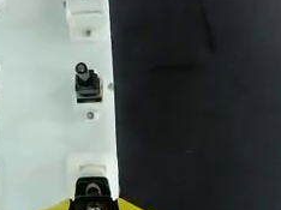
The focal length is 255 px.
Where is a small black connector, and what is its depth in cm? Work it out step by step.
Position in the image: (85, 83)
Opposite edges: (88, 68), (88, 102)
Size in pixels = 102 − 68 = 34 px
Physical size ≈ 2.2 cm
Distance from the camera = focal length × physical size ÷ size in pixels = 255 × 2.2 ÷ 34 = 16.5 cm
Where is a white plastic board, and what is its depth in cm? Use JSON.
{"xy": [36, 11], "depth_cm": 19.0}
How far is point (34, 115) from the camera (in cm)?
17.9
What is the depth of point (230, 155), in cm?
18.4
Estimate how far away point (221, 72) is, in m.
0.193
